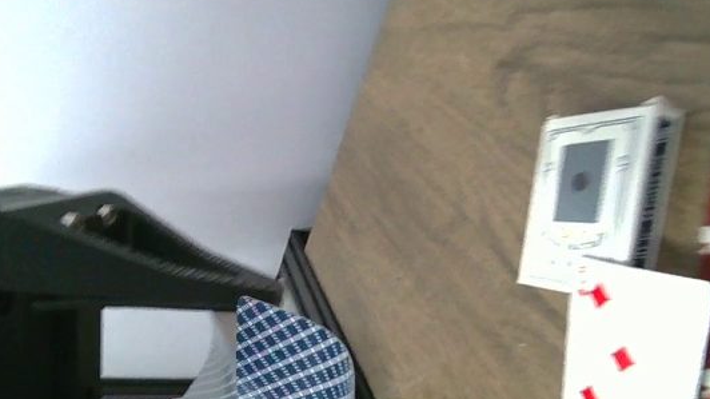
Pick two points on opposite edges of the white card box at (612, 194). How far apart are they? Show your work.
Physical span ≈ 6.7 cm
Opposite edges: (534, 181), (666, 204)
Span in the image = √((666 - 534)² + (204 - 181)²) = 134 px
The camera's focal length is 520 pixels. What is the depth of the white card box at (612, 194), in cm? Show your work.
Depth = focal length · physical span / span in the image = 520 · 6.7 / 134 = 26.0 cm
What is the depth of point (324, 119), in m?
0.623
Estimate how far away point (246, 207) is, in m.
0.664
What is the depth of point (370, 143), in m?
0.512
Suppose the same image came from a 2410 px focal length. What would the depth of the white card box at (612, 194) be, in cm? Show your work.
Depth = focal length · physical span / span in the image = 2410 · 6.7 / 134 = 120.5 cm
